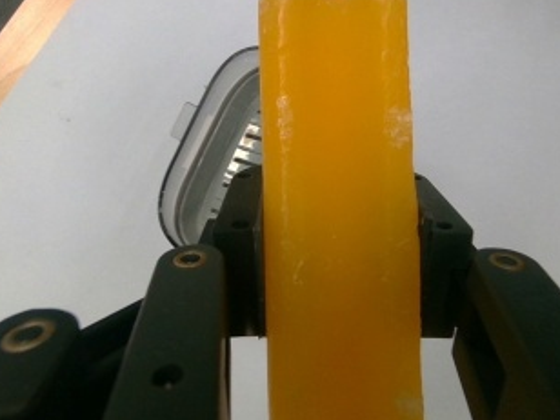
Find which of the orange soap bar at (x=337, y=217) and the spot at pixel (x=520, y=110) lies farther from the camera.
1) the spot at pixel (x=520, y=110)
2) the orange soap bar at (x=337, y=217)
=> 1)
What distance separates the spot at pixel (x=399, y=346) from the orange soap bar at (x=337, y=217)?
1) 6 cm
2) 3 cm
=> 2)
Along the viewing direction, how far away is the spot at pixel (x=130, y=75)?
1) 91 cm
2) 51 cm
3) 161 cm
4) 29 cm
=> 4)
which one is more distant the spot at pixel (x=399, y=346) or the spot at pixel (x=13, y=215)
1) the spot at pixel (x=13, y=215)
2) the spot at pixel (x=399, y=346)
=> 1)
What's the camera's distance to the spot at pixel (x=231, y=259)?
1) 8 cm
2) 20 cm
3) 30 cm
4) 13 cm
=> 1)
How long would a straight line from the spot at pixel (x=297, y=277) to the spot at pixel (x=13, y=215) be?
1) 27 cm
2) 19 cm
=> 1)
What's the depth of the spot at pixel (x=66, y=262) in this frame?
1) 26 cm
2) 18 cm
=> 1)
